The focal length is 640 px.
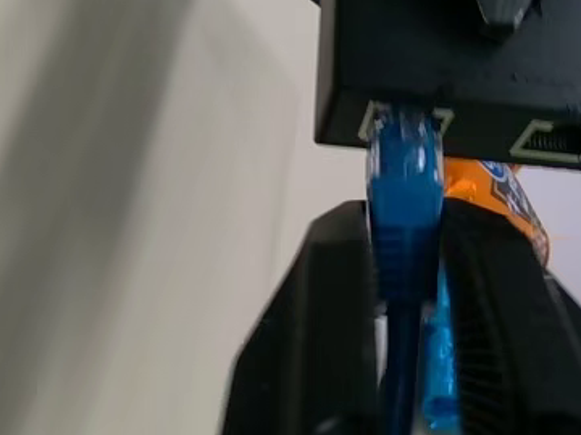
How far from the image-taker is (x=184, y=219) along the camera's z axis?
24.0 centimetres

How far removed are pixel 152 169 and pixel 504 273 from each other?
173 mm

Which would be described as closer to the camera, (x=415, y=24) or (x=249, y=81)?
(x=415, y=24)

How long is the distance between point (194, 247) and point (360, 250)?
0.167 meters

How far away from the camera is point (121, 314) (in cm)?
20.5

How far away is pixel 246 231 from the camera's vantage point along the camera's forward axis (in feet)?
0.905

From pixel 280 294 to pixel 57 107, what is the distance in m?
0.142

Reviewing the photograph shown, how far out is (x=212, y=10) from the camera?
0.279 m

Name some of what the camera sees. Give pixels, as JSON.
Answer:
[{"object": "blue Ethernet cable", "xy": [401, 186]}]

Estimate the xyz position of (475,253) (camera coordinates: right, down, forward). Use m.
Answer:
(0.023, 0.004, 0.078)

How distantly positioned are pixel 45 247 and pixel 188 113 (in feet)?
0.292

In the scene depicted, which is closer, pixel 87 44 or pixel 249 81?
pixel 87 44

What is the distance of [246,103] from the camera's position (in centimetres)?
29.2

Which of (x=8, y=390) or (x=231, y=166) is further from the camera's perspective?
(x=231, y=166)

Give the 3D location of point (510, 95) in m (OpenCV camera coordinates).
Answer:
(0.035, -0.020, 0.099)

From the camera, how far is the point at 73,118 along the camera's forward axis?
7.87 inches

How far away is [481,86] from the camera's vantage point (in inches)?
3.89

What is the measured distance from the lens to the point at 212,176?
0.260m
